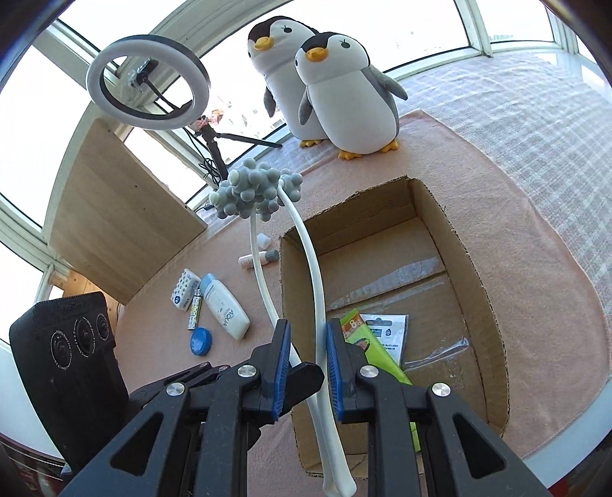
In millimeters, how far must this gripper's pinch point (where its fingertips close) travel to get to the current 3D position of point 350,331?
113

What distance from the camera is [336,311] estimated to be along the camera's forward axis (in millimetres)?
263

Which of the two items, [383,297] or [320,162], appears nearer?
[383,297]

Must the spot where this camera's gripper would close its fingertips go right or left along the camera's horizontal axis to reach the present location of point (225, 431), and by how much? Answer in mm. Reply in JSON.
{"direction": "left", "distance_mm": 24}

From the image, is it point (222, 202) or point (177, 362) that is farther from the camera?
point (177, 362)

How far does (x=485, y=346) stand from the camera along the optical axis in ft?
0.47

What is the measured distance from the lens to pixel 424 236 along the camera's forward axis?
24.3 cm

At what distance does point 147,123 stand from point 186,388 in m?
0.52

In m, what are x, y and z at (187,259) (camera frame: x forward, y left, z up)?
(0.530, 0.296, 0.016)

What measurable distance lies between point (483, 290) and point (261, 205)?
0.17 metres

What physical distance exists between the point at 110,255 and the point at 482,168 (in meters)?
0.91

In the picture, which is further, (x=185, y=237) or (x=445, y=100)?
(x=185, y=237)

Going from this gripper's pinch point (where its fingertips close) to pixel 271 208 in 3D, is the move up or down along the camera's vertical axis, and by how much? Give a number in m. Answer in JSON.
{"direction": "up", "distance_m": 0.074}

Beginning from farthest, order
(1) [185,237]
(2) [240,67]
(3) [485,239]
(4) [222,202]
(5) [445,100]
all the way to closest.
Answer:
1. (1) [185,237]
2. (2) [240,67]
3. (5) [445,100]
4. (3) [485,239]
5. (4) [222,202]

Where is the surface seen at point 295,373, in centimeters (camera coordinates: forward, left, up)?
(10.5, 0.6, -5.2)

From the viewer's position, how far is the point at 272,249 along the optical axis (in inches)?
14.65

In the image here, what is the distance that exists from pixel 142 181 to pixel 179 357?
1.302ft

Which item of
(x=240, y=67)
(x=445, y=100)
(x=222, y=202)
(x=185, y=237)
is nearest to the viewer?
(x=222, y=202)

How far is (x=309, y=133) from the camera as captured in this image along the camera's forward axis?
1.406 ft

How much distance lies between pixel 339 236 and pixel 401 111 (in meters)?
0.32

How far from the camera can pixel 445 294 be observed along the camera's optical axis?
207mm

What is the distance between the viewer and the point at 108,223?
470 mm

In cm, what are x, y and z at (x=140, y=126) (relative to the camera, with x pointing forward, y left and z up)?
(34.0, 35.1, 29.3)

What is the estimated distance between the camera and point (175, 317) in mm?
453

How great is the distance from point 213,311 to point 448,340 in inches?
12.95

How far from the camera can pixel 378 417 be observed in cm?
5.7

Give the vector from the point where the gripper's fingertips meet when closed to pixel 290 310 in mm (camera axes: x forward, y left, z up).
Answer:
(106, 18, -9)
